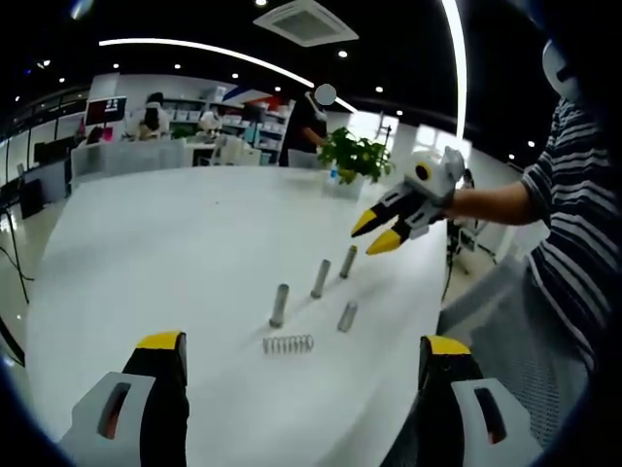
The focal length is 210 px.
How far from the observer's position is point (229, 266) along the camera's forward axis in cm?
30.5

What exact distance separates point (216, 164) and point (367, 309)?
281.9 centimetres

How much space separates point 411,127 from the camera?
3954mm

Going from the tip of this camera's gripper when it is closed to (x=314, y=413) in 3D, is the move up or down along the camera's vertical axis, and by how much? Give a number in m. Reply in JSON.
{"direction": "down", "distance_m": 0.095}

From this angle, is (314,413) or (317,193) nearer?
(314,413)

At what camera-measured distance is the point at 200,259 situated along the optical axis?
30.0 cm

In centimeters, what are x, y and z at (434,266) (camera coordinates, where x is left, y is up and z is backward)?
(-33.9, -6.7, -47.7)

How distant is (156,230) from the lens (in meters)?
0.336

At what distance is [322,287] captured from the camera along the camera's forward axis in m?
0.280

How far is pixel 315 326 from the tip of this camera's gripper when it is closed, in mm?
131

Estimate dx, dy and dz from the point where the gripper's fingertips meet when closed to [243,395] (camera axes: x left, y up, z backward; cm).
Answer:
(6.2, -7.8, -2.3)

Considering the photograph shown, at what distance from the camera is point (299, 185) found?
96.9 cm

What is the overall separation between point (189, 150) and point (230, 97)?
2829 millimetres

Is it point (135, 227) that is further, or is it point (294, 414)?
point (135, 227)

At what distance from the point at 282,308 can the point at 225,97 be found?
5376mm

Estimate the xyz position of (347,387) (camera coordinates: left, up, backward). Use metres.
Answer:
(-0.039, -0.147, -0.167)

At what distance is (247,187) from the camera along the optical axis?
74.2 centimetres

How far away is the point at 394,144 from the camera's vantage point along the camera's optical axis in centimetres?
432.7

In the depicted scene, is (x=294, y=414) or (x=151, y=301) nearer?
(x=294, y=414)

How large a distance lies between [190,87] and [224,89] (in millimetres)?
854

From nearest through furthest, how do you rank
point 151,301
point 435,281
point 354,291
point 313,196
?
point 151,301 < point 354,291 < point 435,281 < point 313,196

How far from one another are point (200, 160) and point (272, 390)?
299.2 cm

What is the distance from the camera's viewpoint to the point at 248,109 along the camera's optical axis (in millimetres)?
3206

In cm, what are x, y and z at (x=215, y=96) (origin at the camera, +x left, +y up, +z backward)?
(218.8, 338.0, -358.8)

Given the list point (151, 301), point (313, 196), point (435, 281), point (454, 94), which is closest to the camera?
point (151, 301)

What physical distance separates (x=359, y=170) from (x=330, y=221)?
1.409ft

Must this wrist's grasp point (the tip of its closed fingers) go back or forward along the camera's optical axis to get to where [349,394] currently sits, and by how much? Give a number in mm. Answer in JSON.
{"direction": "forward", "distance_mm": 44}
